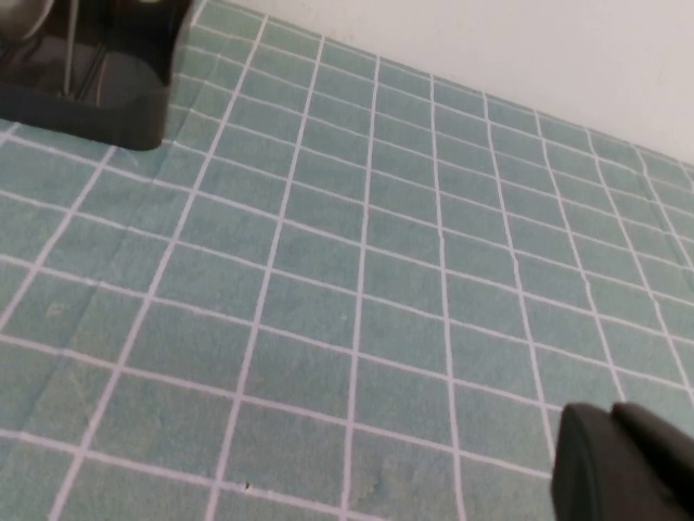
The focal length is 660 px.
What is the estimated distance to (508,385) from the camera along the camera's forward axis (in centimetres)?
31.6

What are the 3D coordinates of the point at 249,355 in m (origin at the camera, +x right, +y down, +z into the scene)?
(-0.040, 0.034, 0.279)

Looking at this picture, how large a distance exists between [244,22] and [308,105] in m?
0.113

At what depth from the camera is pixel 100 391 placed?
0.806 ft

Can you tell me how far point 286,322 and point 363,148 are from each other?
0.580ft

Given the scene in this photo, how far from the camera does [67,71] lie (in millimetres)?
393

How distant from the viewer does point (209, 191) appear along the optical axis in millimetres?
350

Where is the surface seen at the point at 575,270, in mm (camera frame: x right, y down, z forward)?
(142, -3, 407)

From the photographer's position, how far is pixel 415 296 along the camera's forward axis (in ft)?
1.121

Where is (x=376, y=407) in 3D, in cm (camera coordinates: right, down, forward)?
(1.4, 5.7, 28.1)

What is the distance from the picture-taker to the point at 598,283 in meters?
0.405

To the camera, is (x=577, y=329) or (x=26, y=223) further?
(x=577, y=329)

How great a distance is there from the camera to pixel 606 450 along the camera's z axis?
0.317ft

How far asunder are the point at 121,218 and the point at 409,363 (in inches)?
6.00

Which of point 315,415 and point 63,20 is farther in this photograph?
point 63,20

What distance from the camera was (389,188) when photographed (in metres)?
0.410

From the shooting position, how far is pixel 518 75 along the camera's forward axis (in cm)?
55.5

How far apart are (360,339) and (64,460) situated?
13.6cm

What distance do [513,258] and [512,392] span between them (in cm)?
10.6

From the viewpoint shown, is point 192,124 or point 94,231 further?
point 192,124

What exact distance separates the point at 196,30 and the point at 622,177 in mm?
345

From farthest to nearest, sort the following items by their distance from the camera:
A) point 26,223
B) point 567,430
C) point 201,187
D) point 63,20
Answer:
point 63,20
point 201,187
point 26,223
point 567,430

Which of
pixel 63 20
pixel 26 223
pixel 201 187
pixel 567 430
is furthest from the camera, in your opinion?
pixel 63 20
